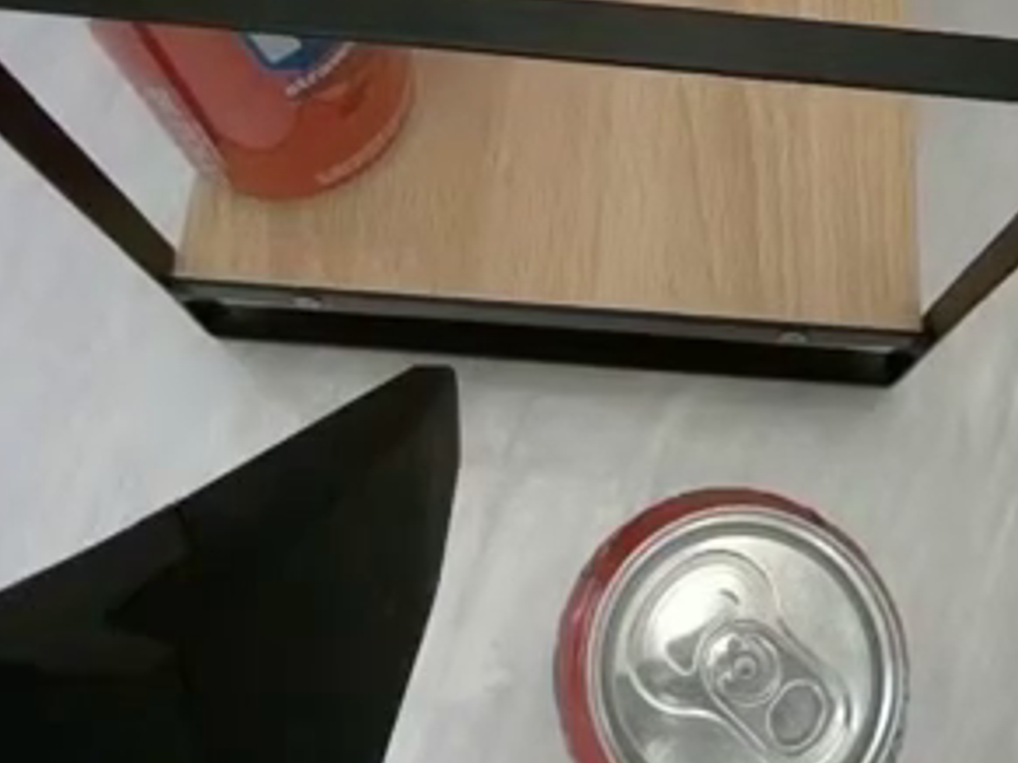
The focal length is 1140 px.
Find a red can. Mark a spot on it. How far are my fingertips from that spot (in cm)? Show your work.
Where the fingertips would meet: pixel (765, 414), depth ≈ 11.0 cm
Red can: pixel (736, 659), depth ≈ 18.9 cm
Forward = object depth - fingertip depth = 18.9 - 11.0 = 7.9 cm
Right of the fingertips ≈ 0.3 cm
Down from the fingertips ≈ 5.5 cm
Total distance = √(forward² + right² + down²) = √(7.9² + 0.3² + 5.5²) = 9.6 cm
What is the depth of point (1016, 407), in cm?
33.9
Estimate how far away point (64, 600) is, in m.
0.06
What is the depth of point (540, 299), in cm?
29.5
